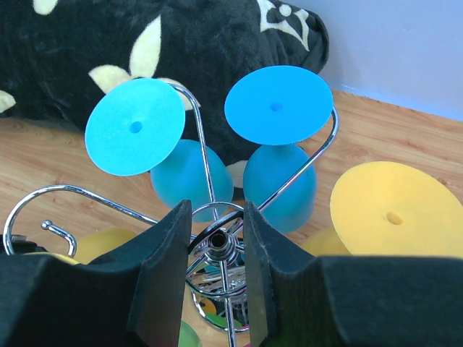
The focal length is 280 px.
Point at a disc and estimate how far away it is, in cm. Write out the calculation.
Pixel: (278, 105)
Opposite edges: (224, 109), (332, 101)
Span in pixels = sqrt((332 - 224)^2 + (109 - 101)^2) = 108 px
Physical span ≈ 7.5 cm
Depth = focal length * physical span / span in pixels = 280 * 7.5 / 108 = 19.4 cm
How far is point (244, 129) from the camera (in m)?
0.191
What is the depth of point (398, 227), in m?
0.149
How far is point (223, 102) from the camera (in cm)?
36.1
